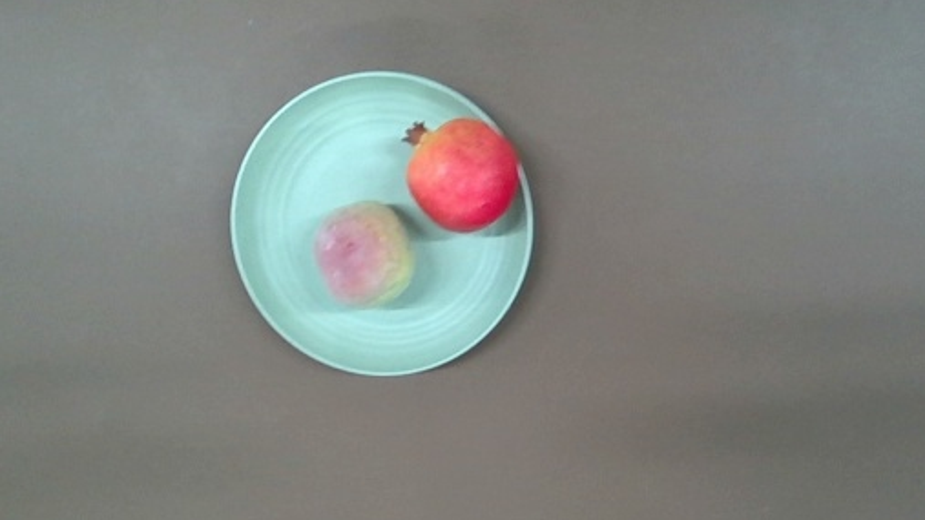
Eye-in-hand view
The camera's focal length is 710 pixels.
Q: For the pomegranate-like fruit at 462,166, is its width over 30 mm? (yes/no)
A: yes
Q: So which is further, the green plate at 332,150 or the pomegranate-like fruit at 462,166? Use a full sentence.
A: Of the two, the green plate at 332,150 and the pomegranate-like fruit at 462,166, the farther is the green plate.
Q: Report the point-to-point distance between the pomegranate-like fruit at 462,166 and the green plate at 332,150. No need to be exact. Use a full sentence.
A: The distance separating the pomegranate-like fruit at 462,166 and the green plate at 332,150 is roughly 127 mm.
